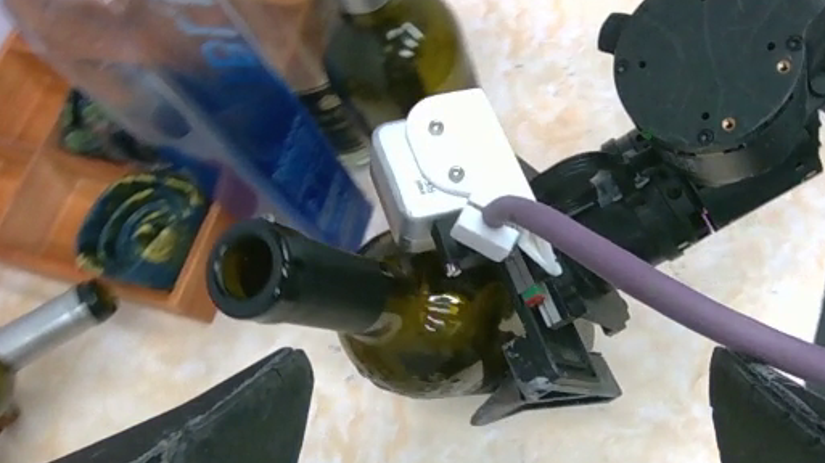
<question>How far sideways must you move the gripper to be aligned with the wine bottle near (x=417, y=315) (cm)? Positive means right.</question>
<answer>-3.4</answer>
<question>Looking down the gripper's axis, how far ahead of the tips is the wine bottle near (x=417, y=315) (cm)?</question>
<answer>7.6</answer>
